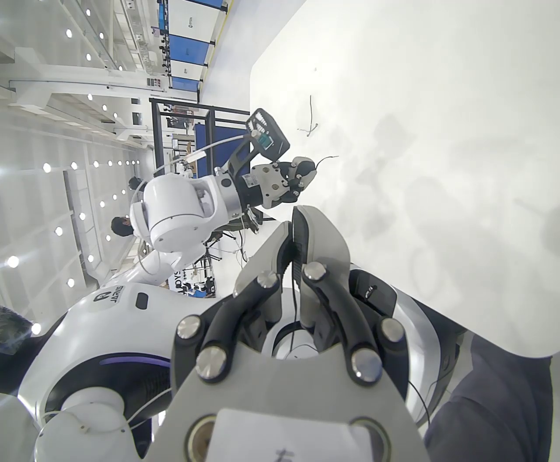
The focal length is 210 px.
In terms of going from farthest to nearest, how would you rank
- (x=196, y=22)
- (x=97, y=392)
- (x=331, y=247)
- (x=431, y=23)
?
(x=196, y=22) → (x=97, y=392) → (x=431, y=23) → (x=331, y=247)

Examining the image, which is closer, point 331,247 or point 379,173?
point 331,247

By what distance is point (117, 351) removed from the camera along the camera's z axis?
1.164 ft

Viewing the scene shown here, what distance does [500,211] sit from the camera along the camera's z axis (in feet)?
0.705

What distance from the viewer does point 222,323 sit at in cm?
6.9

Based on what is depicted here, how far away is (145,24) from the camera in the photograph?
395.7 cm

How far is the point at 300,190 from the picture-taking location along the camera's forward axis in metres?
0.369

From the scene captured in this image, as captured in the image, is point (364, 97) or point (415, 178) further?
point (364, 97)

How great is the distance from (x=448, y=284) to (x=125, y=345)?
0.538 meters

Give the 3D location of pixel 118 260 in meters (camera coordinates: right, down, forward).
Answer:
(-4.617, 1.052, 5.573)

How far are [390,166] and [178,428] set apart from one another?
0.371m

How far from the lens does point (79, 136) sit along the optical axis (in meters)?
4.606

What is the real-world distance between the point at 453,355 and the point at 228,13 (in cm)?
500.1

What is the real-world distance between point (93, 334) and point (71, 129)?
6.490 meters

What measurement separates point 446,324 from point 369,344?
2.863 feet

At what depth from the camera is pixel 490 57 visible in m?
0.208

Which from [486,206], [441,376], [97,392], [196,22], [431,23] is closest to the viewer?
[486,206]

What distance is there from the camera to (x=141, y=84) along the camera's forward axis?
4.173 meters

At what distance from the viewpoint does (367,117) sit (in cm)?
36.3

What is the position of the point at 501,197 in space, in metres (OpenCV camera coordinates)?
(0.229, -0.026, 0.214)

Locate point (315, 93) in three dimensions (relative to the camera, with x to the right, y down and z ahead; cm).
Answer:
(7.1, -30.1, 48.8)

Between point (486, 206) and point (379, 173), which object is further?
point (379, 173)

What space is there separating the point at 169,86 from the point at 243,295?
254.25 inches
